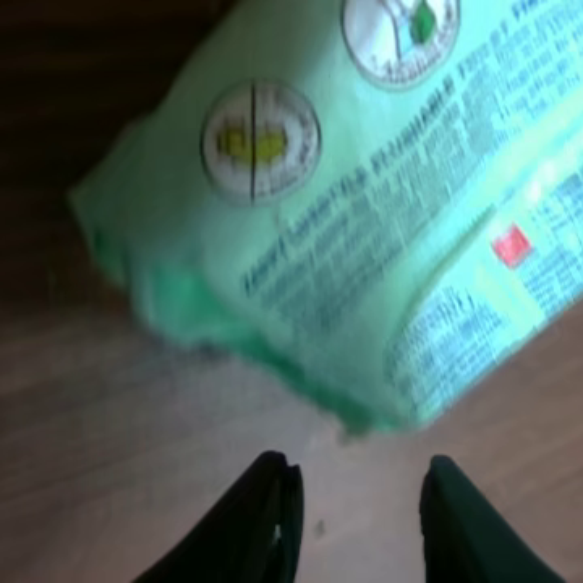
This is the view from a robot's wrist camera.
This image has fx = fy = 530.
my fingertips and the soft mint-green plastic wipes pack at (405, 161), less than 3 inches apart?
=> Yep
